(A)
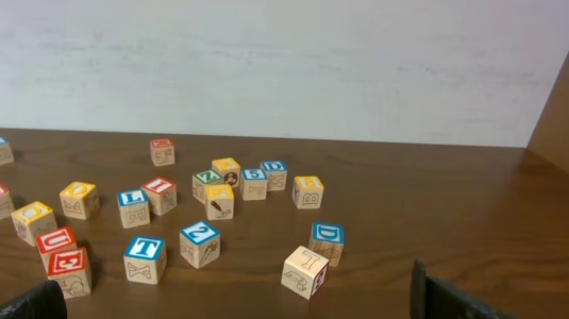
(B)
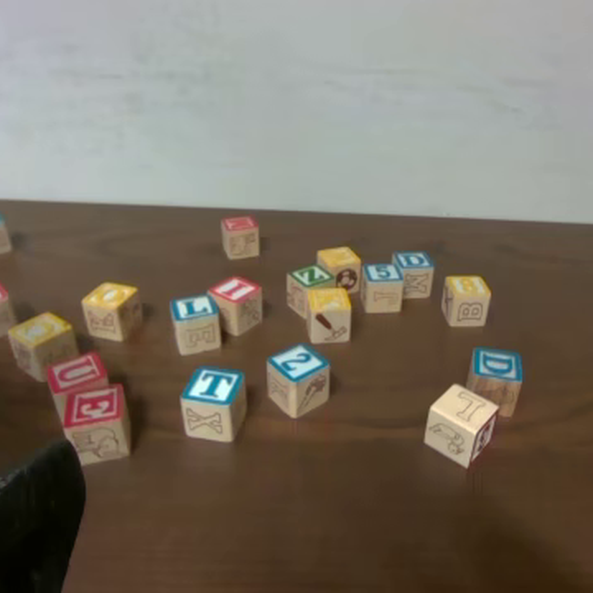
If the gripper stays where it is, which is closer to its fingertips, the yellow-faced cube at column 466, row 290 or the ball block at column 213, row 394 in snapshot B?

The ball block

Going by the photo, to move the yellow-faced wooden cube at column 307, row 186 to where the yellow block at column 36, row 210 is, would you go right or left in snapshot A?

Left

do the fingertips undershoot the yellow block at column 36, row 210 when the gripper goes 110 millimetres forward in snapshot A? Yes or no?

Yes

